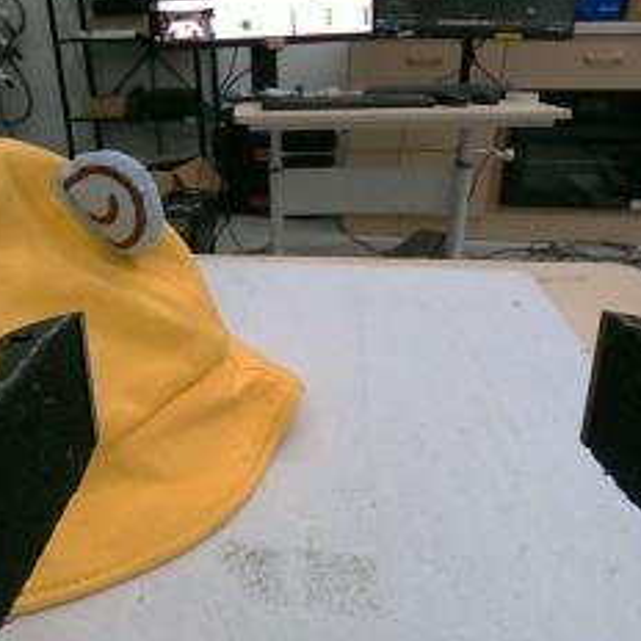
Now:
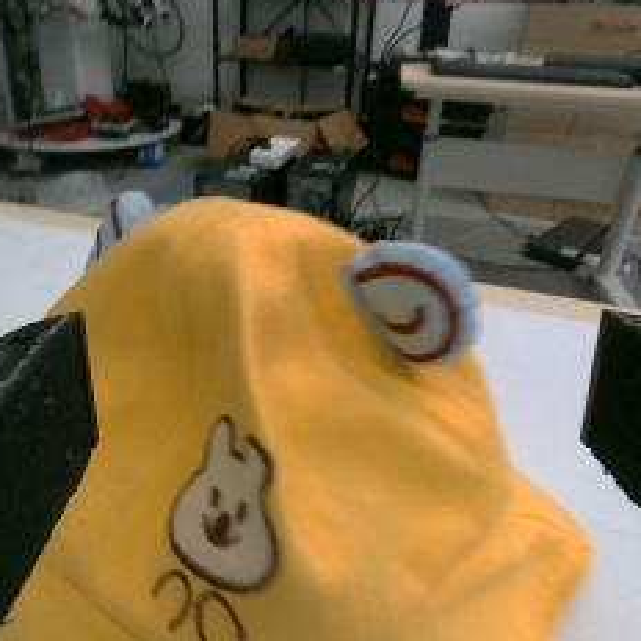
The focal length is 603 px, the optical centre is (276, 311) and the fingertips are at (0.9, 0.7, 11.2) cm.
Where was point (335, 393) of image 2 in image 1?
[54, 272]
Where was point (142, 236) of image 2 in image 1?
out of view
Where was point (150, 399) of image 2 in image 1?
out of view
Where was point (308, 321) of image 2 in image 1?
[28, 221]
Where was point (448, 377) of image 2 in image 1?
[163, 263]
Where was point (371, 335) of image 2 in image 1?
[90, 233]
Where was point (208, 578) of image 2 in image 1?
out of view
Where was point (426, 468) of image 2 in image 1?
[141, 325]
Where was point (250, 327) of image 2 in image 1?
out of view
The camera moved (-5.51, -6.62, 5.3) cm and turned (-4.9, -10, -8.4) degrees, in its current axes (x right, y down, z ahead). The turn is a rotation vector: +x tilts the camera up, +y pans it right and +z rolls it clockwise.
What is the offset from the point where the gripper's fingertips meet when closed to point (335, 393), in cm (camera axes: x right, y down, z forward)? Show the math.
Match in image 1: (54, 272)
Lens distortion: small
Without the rotation = (54, 272) rotated by (4.9, 10, 8.4) degrees = (177, 199)
Disparity in y = 199 - 393 = -194 px
Pixels from centre = 199 - 311 = -112 px
Depth = (focal length · move down - pixels from centre · move ahead) / disparity = (603 · (-6.62) - (-112) · 5.3) / (-194) = (-3991.86 - (-593.6)) / (-194) = -3398.26 / (-194) = 17.5 cm
Right of the camera = (x - centre x) · depth / focal length = (335 - 276) · 17.5 / 603 = 1.7 cm
Down from the camera = (y - centre y) · depth / focal length = (393 - 311) · 17.5 / 603 = 2.4 cm
Offset = (right, down, depth) - fingertips = (1.7, 2.4, 17.5) - (0.9, 0.7, 11.2) = (0.8, 1.7, 6.3) cm
Between the fingers? no
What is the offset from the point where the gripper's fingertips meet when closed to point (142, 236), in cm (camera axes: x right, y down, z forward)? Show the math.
Match in image 1: out of view, so can't triangulate
Estimated depth ≈ 17.5 cm
Right of the camera = (x - centre x) · depth / focal length = (142 - 276) · 17.5 / 603 = -3.9 cm
Down from the camera = (y - centre y) · depth / focal length = (236 - 311) · 17.5 / 603 = -2.2 cm
Offset = (right, down, depth) - fingertips = (-3.9, -2.2, 17.5) - (0.9, 0.7, 11.2) = (-4.8, -2.9, 6.3) cm
Between the fingers? no
